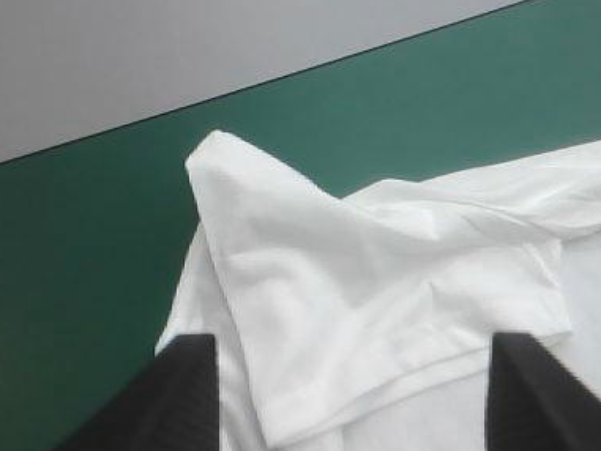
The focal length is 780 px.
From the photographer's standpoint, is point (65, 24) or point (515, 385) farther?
point (65, 24)

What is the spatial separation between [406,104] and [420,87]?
0.058 ft

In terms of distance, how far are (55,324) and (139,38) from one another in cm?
20.5

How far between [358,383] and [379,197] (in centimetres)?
12.3

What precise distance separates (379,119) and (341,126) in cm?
2.6

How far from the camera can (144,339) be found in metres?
0.468

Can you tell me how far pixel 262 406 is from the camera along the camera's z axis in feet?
1.343

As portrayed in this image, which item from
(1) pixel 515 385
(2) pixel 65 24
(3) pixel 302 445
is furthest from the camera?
(2) pixel 65 24

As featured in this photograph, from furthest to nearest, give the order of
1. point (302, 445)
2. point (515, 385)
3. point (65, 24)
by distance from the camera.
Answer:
point (65, 24) → point (302, 445) → point (515, 385)

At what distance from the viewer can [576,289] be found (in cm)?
44.8

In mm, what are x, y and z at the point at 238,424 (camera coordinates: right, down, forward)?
(-31, 103, 415)

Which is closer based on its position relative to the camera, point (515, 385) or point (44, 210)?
point (515, 385)

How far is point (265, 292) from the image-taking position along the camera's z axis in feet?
1.429

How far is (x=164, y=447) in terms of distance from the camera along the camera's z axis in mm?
93

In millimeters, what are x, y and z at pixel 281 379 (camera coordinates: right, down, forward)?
(-10, 81, 417)

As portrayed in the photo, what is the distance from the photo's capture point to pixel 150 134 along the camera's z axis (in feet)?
1.747

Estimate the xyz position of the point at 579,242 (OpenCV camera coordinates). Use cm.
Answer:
(16.7, 1.0, 46.1)

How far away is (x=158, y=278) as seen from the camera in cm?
48.5

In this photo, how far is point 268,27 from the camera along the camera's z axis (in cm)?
55.0

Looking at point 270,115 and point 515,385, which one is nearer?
point 515,385

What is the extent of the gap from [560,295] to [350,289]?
0.120m

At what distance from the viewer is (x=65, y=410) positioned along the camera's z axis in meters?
0.456

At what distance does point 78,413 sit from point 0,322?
0.256ft
